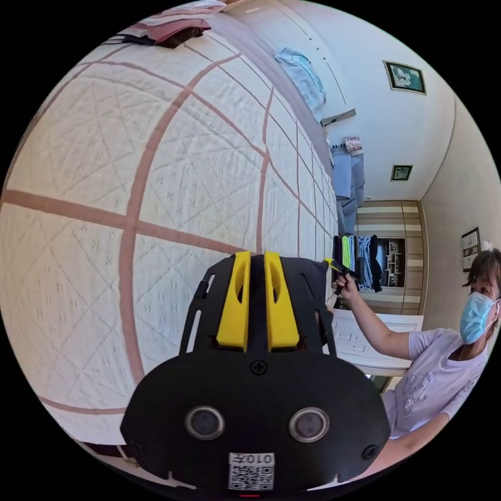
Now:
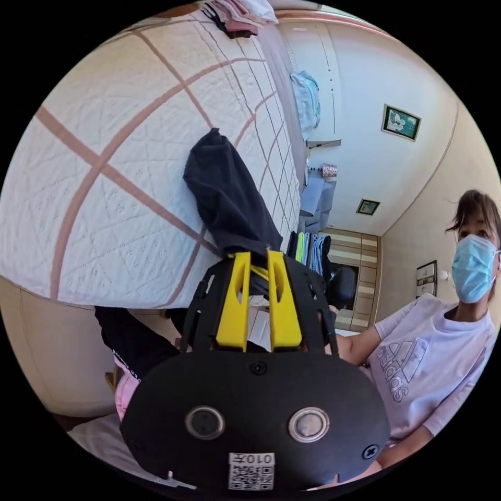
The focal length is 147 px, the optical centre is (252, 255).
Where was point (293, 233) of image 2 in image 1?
[335, 238]
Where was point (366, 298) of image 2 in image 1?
[416, 272]
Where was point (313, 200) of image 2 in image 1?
[346, 180]
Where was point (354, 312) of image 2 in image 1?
[405, 289]
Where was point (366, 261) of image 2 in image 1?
[410, 230]
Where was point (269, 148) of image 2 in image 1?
[295, 176]
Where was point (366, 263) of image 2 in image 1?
[411, 233]
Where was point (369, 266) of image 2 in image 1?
[414, 236]
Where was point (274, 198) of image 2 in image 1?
[314, 225]
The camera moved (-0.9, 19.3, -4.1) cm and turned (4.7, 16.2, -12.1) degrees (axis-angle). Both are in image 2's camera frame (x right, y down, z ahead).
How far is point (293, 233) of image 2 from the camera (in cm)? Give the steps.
Same point in image 1: (335, 238)
Lens distortion: too large to triangulate
Estimated depth ≈ 93.9 cm
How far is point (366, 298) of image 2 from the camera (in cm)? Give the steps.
Same point in image 1: (416, 272)
Lens distortion: too large to triangulate
Estimated depth ≈ 275.7 cm
